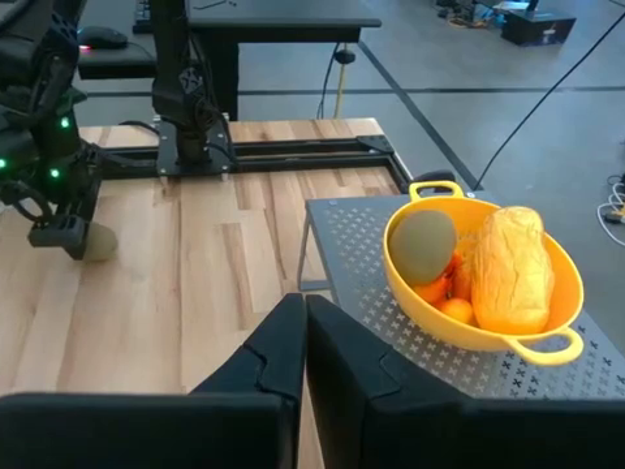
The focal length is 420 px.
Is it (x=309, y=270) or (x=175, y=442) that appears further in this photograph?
(x=309, y=270)

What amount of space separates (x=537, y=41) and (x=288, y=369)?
484.5 centimetres

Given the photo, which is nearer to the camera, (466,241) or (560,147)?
(466,241)

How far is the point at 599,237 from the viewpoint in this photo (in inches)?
84.48

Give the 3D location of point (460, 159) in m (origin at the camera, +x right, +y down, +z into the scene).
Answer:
(0.848, -0.433, 2.548)

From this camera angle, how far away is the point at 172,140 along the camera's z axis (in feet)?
2.575

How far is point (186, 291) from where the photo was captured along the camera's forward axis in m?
0.564

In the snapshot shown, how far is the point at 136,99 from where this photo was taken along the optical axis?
265.2cm

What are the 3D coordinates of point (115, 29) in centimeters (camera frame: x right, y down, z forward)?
(-49.7, -51.8, 102.1)

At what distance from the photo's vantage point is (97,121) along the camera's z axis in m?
2.412

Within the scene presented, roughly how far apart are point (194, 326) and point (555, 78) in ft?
12.858

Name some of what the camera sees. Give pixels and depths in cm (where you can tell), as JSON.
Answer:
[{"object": "yellow two-handled bowl", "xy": [548, 341]}, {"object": "larger yellow-orange oblong fruit", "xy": [508, 272], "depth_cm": 33.5}]

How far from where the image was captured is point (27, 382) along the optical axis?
1.454ft

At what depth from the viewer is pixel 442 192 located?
457mm

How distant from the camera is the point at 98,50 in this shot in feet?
3.118

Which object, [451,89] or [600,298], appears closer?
[600,298]

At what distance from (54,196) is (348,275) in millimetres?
362

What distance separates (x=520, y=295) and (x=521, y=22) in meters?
4.488
